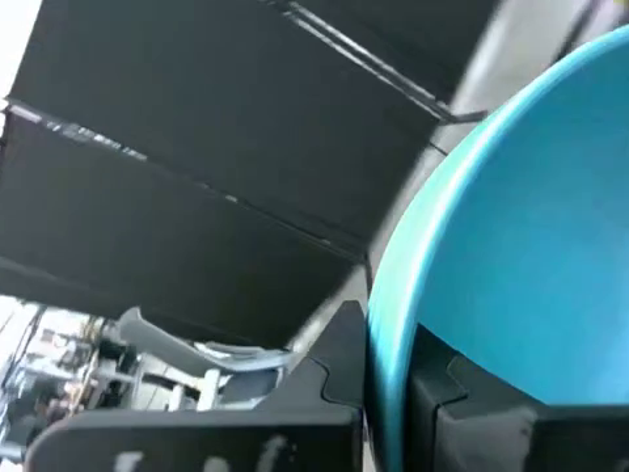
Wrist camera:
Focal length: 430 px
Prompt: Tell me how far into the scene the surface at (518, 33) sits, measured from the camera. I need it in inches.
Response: I'd say 79.5 inches.

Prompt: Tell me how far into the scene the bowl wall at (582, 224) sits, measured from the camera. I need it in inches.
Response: I'd say 4.8 inches.

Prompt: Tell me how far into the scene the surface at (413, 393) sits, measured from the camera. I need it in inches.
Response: I'd say 2.7 inches.

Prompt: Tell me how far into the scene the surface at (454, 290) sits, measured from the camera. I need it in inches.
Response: I'd say 4.6 inches.

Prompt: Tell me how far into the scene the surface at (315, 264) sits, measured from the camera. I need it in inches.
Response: I'd say 118.1 inches.

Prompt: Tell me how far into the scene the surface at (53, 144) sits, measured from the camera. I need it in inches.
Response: I'd say 93.3 inches.

